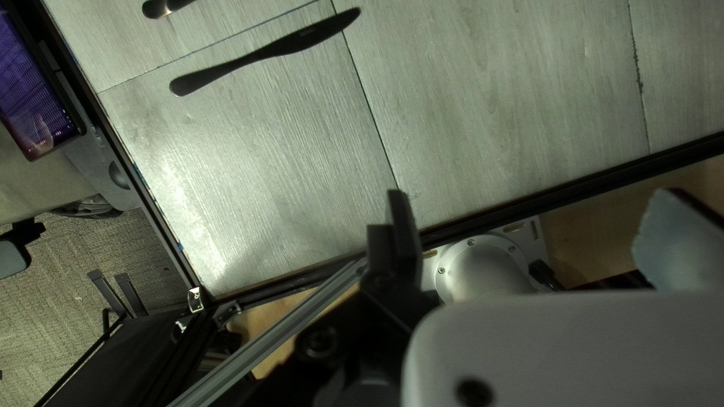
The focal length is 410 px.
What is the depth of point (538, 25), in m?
0.455
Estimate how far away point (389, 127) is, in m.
0.498
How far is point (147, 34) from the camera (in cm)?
46.7
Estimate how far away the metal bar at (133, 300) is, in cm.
170.0
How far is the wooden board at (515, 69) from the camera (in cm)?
46.0
